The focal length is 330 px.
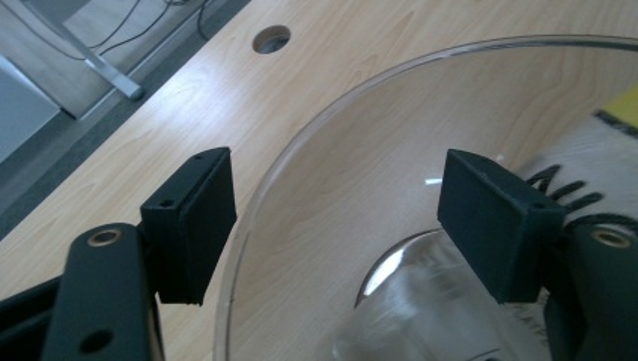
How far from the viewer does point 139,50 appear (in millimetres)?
1599

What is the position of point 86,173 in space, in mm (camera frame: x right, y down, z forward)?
(-263, -8, 366)

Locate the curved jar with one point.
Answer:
(361,151)

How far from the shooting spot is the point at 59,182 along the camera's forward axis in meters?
1.305

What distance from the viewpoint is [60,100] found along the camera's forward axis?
1561mm

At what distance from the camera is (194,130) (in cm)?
35.4

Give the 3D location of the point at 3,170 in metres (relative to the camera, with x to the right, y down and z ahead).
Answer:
(-1.274, -0.040, 1.311)

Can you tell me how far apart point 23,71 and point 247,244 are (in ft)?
7.665

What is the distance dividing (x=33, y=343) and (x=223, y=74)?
36.6 centimetres

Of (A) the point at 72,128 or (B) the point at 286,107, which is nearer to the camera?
(B) the point at 286,107

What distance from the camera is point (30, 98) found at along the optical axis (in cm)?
132.1

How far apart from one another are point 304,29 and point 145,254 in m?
0.374

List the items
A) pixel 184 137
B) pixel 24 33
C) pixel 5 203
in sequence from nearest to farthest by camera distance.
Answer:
1. pixel 184 137
2. pixel 5 203
3. pixel 24 33

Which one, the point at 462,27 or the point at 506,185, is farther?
the point at 462,27

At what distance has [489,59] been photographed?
0.371 feet

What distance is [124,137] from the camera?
378 millimetres

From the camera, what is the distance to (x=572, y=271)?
65 mm

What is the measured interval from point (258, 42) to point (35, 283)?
1.130 feet
